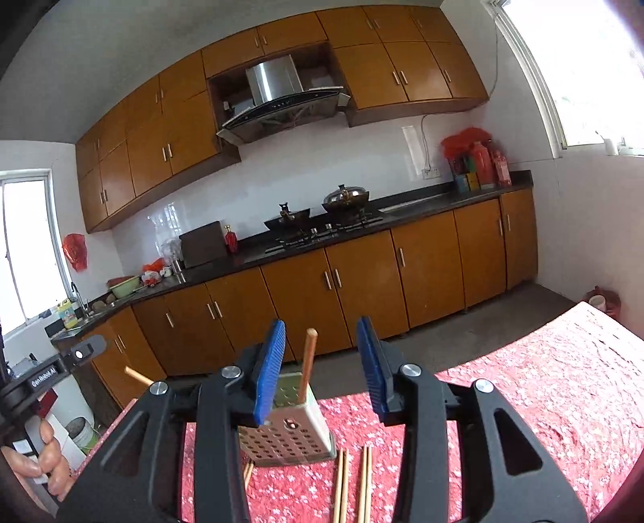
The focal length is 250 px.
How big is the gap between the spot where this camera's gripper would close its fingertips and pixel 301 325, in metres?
1.403

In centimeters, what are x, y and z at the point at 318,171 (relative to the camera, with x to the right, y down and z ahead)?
(-2.0, -68.3, 181.0)

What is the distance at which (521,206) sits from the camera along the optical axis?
1.271m

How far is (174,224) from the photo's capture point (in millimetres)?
1919

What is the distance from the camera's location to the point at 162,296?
4.745 feet

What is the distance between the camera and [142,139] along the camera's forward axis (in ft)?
4.520

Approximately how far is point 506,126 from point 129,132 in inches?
116.10

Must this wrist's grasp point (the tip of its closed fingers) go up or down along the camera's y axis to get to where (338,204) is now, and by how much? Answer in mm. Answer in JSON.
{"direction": "up", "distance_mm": 388}

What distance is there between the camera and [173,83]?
1.274 m

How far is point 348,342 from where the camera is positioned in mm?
1516

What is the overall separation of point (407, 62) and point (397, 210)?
1115 millimetres

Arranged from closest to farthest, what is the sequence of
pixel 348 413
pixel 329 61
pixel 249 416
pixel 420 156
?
pixel 249 416 < pixel 348 413 < pixel 329 61 < pixel 420 156

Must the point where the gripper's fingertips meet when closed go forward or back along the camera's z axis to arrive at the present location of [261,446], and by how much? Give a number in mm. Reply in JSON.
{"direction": "forward", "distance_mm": 142}

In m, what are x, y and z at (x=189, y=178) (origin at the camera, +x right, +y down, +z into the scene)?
(-1.032, -0.653, 1.676)

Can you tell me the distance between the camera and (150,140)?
138.3 centimetres

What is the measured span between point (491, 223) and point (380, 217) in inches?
29.17

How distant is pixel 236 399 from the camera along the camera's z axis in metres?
0.068

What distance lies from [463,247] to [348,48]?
154.9cm

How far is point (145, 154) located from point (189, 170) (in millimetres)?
447

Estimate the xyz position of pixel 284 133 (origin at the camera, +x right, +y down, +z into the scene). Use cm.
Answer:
(-29.1, -99.6, 174.7)

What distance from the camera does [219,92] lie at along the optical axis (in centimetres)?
148.0

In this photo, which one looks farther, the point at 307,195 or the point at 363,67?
the point at 307,195

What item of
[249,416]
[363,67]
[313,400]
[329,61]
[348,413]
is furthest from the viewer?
[329,61]

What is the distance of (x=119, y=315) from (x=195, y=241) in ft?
2.891

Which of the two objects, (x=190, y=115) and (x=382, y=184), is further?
(x=382, y=184)

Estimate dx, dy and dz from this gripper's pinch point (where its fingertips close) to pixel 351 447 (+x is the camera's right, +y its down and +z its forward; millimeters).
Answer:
(43, 243, 165)
